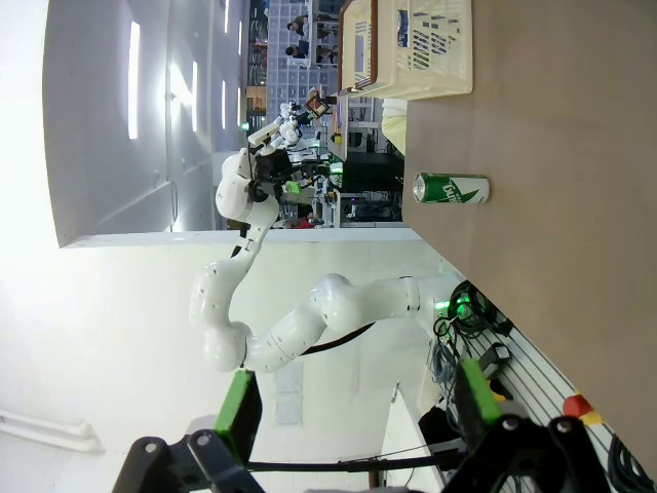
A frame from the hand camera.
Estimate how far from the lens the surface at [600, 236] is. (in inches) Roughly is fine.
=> The surface at [600, 236] sits about 14 inches away.
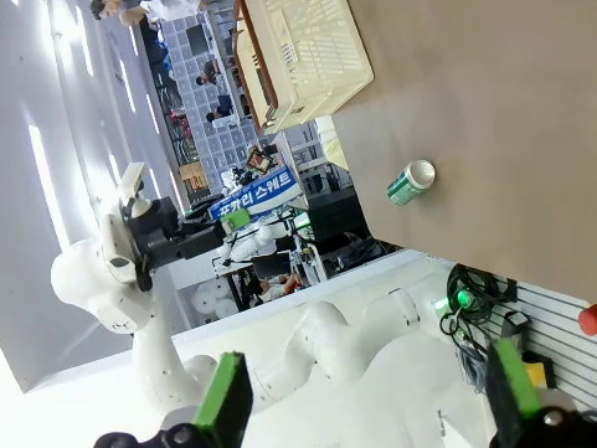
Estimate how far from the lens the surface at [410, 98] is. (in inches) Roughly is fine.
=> The surface at [410, 98] sits about 27 inches away.
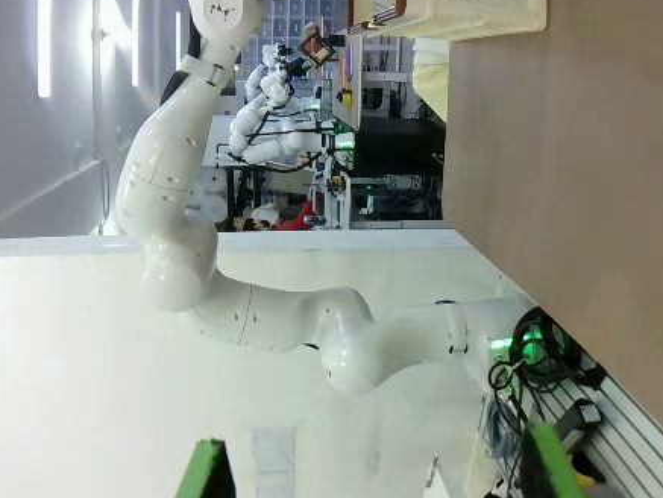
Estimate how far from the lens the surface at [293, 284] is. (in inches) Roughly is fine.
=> The surface at [293, 284] sits about 73 inches away.
